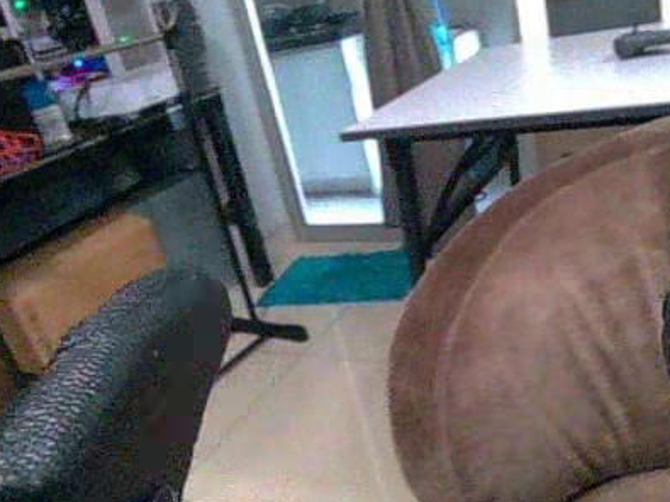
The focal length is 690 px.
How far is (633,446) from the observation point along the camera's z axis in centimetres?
73.0

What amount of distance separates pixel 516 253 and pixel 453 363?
13.5 cm

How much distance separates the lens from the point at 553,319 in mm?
699

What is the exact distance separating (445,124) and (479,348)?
0.407 meters

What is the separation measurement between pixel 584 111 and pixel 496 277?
12.17 inches

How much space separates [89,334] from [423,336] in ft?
2.120

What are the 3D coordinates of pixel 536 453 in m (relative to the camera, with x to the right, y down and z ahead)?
(0.209, 0.209, 0.698)

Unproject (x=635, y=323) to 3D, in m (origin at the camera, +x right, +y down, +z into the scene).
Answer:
(0.316, 0.076, 0.705)

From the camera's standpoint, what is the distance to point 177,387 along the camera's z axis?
3.24 inches

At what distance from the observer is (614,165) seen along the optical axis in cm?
74.3

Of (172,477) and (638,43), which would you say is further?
(638,43)

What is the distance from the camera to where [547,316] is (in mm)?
698

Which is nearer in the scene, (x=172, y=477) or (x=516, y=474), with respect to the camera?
(x=172, y=477)

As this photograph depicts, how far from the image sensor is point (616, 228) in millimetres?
714

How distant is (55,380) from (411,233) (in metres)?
1.072

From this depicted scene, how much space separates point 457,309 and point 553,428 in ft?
0.526

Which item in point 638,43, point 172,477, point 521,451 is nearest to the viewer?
point 172,477

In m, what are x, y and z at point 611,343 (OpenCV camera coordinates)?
(0.291, 0.097, 0.706)

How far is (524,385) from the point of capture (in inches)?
27.13

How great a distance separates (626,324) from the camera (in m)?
0.705

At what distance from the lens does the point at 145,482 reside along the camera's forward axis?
2.95 inches

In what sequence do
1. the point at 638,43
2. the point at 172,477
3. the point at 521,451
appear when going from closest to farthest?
the point at 172,477 → the point at 521,451 → the point at 638,43
